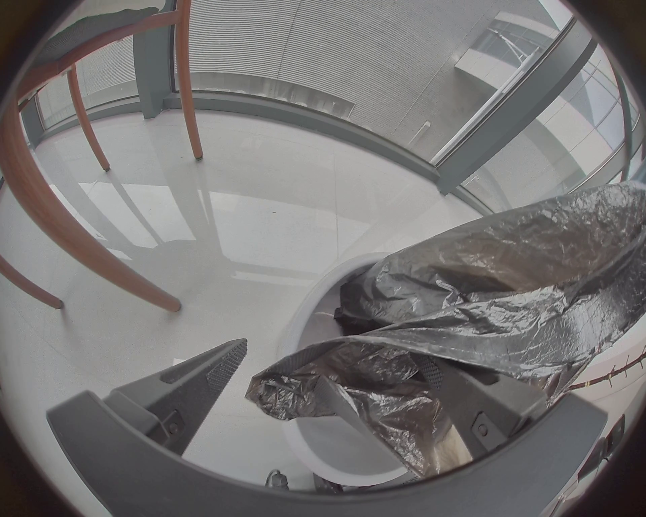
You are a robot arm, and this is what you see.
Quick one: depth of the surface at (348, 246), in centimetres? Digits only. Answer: 46.6
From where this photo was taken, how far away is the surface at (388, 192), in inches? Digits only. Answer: 25.3
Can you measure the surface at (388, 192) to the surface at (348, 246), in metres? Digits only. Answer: 0.347
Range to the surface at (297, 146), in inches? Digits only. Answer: 22.6
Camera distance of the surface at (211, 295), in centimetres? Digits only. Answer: 30.7
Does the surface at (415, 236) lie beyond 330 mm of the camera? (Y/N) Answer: Y.
